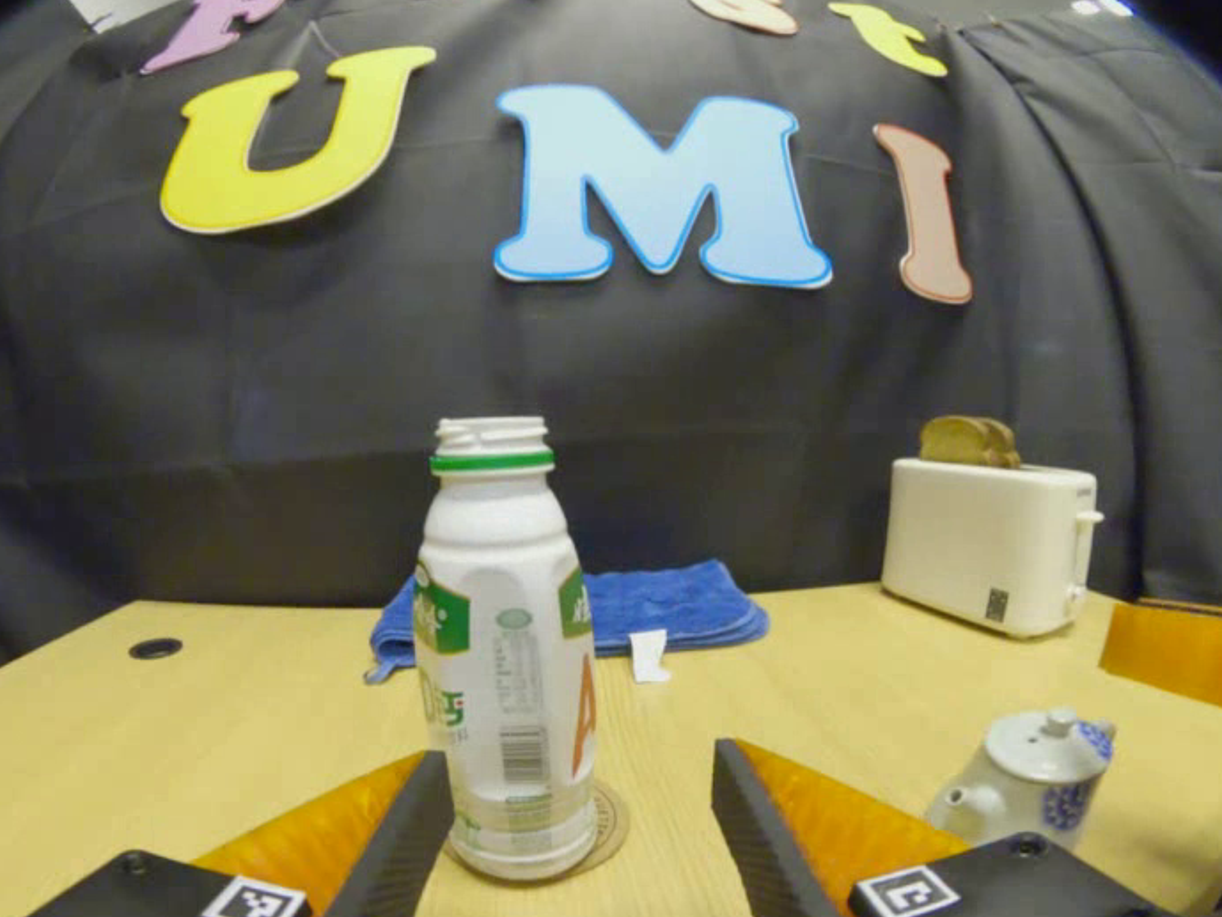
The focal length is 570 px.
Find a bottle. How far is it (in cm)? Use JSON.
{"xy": [506, 639], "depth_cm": 16.2}
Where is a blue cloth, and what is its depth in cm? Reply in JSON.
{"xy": [687, 598], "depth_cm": 50.5}
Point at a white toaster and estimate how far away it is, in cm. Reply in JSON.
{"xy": [987, 550], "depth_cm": 41.6}
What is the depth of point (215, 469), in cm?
54.6
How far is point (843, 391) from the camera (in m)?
0.573
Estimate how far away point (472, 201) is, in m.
0.525
